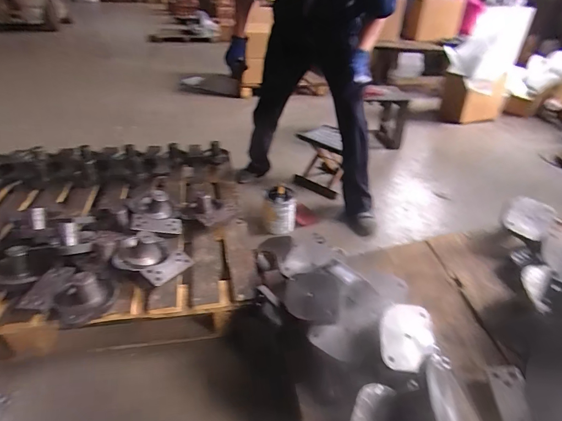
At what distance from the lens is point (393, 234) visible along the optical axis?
1.480 meters

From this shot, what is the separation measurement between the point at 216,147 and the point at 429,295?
1191 mm

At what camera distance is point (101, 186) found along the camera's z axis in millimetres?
1443

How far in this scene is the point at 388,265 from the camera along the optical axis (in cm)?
105.3

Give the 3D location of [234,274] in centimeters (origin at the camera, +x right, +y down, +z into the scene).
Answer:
(-13.4, 18.7, 101.5)

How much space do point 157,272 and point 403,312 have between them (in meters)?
0.632

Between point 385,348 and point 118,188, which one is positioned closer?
point 385,348

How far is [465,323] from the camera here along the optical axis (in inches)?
35.48

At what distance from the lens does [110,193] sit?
4.651 ft

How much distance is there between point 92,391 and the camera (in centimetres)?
85.9

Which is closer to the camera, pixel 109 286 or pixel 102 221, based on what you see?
pixel 109 286

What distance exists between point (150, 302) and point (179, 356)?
0.571 feet

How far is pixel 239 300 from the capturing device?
924mm

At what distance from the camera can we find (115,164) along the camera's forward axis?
5.210ft

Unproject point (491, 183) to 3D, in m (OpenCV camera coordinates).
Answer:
(1.245, -0.157, 2.052)

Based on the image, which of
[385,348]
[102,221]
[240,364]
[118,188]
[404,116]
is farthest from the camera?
[404,116]

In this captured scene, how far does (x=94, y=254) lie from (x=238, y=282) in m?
0.407

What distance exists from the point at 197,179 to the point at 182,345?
2.947ft

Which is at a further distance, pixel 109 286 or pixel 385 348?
pixel 109 286

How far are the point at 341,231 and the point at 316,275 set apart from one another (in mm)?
643

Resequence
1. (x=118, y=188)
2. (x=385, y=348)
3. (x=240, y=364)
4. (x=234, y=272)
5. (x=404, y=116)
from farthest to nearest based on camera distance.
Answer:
(x=404, y=116)
(x=118, y=188)
(x=234, y=272)
(x=240, y=364)
(x=385, y=348)

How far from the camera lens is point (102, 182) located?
145.0 cm

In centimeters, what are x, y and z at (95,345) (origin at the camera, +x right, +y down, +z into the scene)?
(-50.1, 36.7, 94.0)
